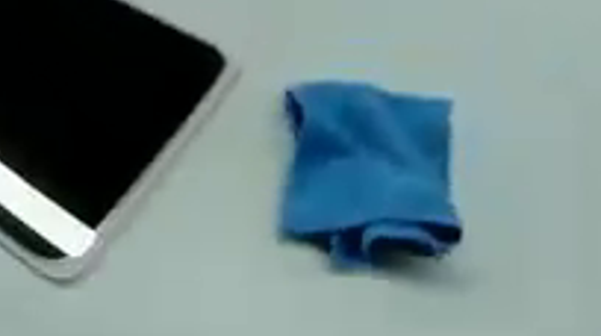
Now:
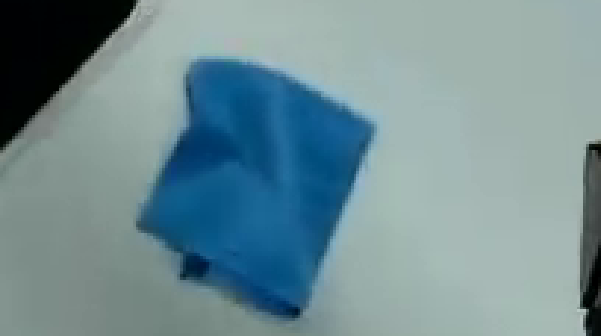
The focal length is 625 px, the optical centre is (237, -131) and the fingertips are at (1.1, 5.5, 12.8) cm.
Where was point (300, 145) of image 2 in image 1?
[404, 127]
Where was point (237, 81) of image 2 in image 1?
[332, 94]
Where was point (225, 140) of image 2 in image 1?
[337, 140]
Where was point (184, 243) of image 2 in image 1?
[332, 224]
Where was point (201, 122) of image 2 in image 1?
[314, 129]
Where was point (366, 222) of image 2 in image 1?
[472, 183]
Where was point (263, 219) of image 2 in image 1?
[397, 182]
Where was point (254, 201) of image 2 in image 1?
[384, 172]
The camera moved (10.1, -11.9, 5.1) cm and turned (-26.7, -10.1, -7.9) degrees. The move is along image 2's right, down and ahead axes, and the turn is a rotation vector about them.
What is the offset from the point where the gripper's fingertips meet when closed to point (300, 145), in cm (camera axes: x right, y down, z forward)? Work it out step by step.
Same point in image 1: (404, 127)
Lens distortion: large, but it has little effect on this depth
With the camera's turn undone = (404, 127) rotated by (26.7, 10.1, 7.9) degrees = (493, -145)
Disparity in y = -145 - 145 = -290 px
Pixels from centre = -145 - (-131) = -14 px
Depth = (focal length × move down - pixels from centre × move ahead) / disparity = (625 × (-11.9) - (-14) × 5.1) / (-290) = (-7437.5 - (-71.4)) / (-290) = -7366.1 / (-290) = 25.4 cm
Right of the camera ≈ 2.8 cm
Down from the camera ≈ 12.1 cm
Offset = (right, down, depth) - fingertips = (2.8, 12.1, 25.4) - (1.1, 5.5, 12.8) = (1.7, 6.6, 12.6) cm
Between the fingers? no
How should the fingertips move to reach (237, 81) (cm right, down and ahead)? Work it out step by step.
Same point in image 1: (332, 94)
Lens distortion: large, but it has little effect on this depth
With the camera's turn undone = (332, 94) rotated by (26.7, 10.1, 7.9) degrees = (430, -185)
Disparity in y = -185 - 81 = -266 px
Pixels from centre = -185 - (-131) = -54 px
Depth = (focal length × move down - pixels from centre × move ahead) / disparity = (625 × (-11.9) - (-54) × 5.1) / (-266) = (-7437.5 - (-275.4)) / (-266) = -7162.1 / (-266) = 26.9 cm
Right of the camera ≈ 0.0 cm
Down from the camera ≈ 9.5 cm
Offset = (right, down, depth) - fingertips = (0.0, 9.5, 26.9) - (1.1, 5.5, 12.8) = (-1.1, 4.0, 14.1) cm
Between the fingers? no
